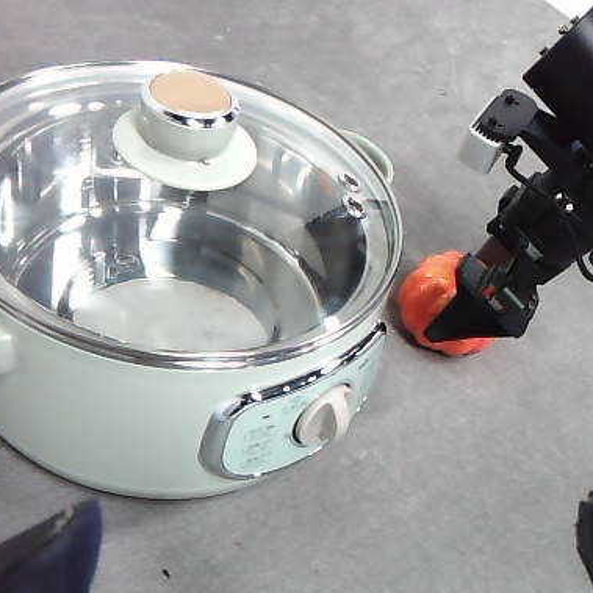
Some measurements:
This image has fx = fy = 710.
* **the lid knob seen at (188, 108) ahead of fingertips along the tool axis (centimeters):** 24
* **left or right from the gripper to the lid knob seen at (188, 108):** left
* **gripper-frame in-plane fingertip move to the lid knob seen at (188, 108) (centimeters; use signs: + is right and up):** -7, 7
